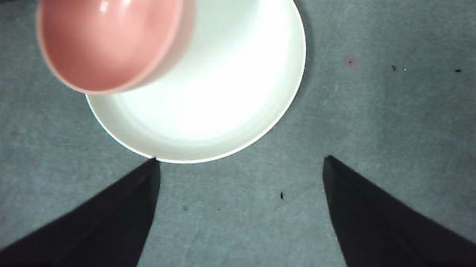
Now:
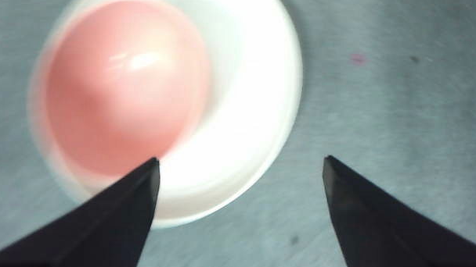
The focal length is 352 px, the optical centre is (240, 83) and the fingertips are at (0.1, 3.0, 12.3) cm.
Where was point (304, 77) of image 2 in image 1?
[305, 69]
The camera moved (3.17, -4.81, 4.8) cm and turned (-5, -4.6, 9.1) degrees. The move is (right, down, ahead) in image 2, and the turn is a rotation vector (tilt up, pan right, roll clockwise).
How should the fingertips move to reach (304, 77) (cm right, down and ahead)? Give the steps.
Match in image 1: (305, 69)
Lens distortion: small
Without the rotation = (305, 69) rotated by (5, 4.6, -9.1) degrees = (330, 25)
Parallax in y = 25 - 77 = -52 px
Pixels from centre = 25 - 83 = -58 px
Depth = (focal length · move down - pixels from centre · move ahead) / parallax = (352 · (-4.81) - (-58) · 4.8) / (-52) = (-1693.12 - (-278.4)) / (-52) = -1414.72 / (-52) = 27.2 cm
Right of the camera = (x - centre x) · depth / focal length = (304 - 240) · 27.2 / 352 = 4.9 cm
Down from the camera = (y - centre y) · depth / focal length = (77 - 83) · 27.2 / 352 = -0.5 cm
Offset = (right, down, depth) - fingertips = (4.9, -0.5, 27.2) - (0.1, 3.0, 12.3) = (4.8, -3.5, 14.9) cm
Between the fingers? no
